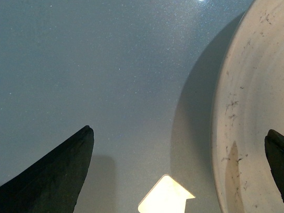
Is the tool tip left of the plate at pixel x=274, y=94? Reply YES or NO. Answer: YES
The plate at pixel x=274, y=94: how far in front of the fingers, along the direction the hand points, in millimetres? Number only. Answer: 33
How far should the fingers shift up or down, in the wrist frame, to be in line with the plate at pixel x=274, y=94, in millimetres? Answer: up 3
